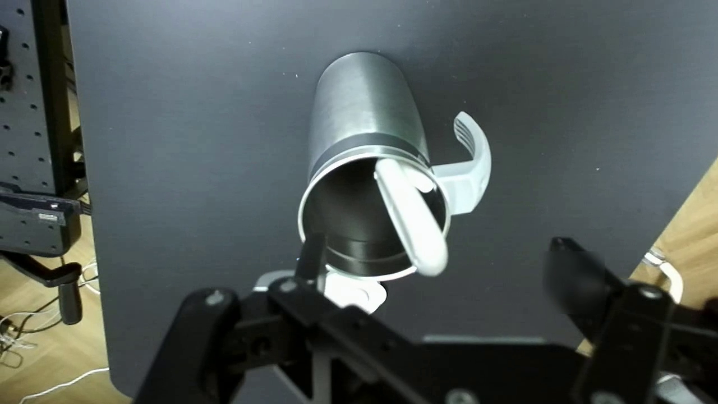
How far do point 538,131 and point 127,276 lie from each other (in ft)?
1.76

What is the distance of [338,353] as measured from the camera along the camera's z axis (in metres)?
0.09

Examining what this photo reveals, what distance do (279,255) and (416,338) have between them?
0.814 feet

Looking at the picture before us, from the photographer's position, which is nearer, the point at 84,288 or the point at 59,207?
the point at 59,207

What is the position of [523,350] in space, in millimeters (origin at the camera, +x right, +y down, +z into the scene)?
(37, 33, 94)

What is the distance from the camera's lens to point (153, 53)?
39.9 cm

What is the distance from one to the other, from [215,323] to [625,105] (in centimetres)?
48.2

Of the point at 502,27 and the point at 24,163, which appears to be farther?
the point at 24,163

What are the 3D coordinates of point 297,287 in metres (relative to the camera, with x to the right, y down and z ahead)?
(-0.018, 0.023, 0.115)

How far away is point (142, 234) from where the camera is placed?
1.660 ft

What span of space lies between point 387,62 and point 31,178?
41.2 cm

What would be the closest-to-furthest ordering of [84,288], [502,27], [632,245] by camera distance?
[502,27]
[632,245]
[84,288]

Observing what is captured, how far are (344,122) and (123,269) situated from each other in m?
0.43

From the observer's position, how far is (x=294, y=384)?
0.359 feet

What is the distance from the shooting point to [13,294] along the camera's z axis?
156.8 cm

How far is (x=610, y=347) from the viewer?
0.280ft

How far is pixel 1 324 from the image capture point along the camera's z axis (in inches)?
64.55

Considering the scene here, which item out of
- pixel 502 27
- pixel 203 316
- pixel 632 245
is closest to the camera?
pixel 203 316

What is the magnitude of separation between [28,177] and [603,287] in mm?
557

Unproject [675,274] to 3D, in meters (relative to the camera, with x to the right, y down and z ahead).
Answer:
(1.143, 0.258, 1.500)

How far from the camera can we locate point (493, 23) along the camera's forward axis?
0.39 m

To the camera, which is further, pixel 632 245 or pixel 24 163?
pixel 632 245

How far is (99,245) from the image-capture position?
0.51 meters
